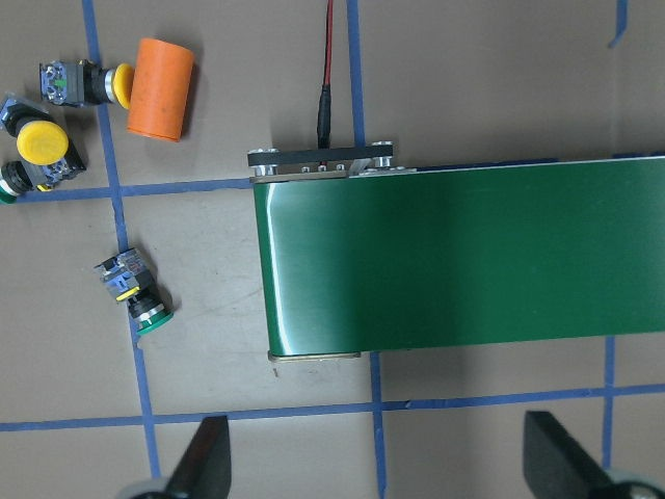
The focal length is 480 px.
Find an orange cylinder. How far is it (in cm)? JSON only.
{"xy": [162, 75], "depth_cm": 41.2}
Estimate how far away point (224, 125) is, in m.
0.455
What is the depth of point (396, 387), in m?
0.497
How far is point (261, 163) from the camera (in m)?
0.394
